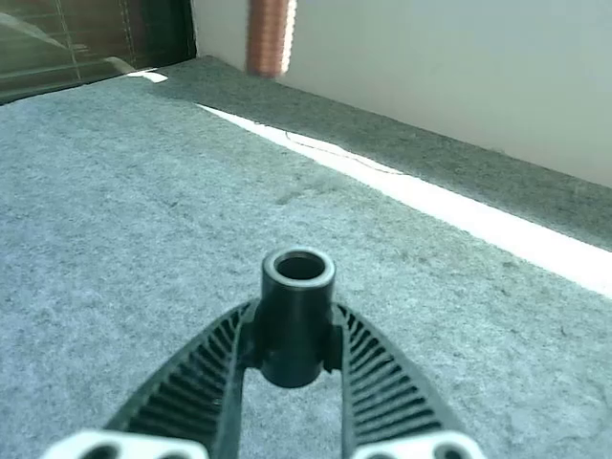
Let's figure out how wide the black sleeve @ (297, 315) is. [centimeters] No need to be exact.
I'd put it at 2 centimetres.
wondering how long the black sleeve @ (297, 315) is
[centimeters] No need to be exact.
It comes to about 4 centimetres.
